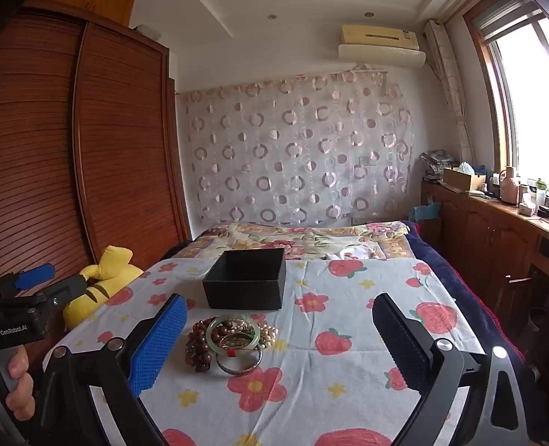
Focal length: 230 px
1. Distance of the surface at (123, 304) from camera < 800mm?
Yes.
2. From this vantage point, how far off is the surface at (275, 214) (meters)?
About 2.317m.
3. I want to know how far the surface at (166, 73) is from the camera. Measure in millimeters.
About 1185mm.
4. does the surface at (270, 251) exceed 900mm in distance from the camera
No.
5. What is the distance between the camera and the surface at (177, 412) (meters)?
About 0.172m.
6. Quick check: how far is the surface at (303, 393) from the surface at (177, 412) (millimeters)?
About 144mm.
